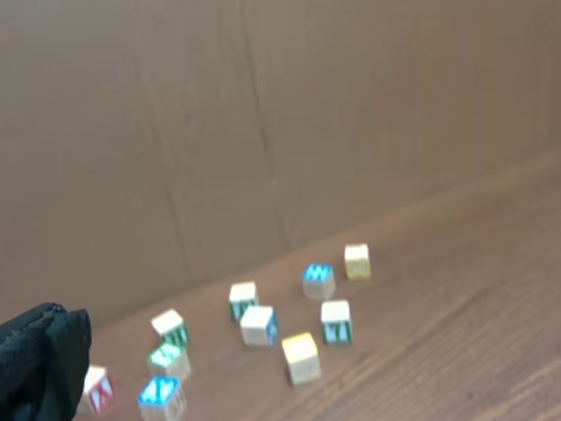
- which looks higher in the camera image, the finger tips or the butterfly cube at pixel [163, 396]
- The finger tips are higher in the camera image.
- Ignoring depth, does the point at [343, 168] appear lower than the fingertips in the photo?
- No.
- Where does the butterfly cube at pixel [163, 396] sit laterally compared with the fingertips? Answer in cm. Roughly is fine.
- About 13 cm to the left, I think.
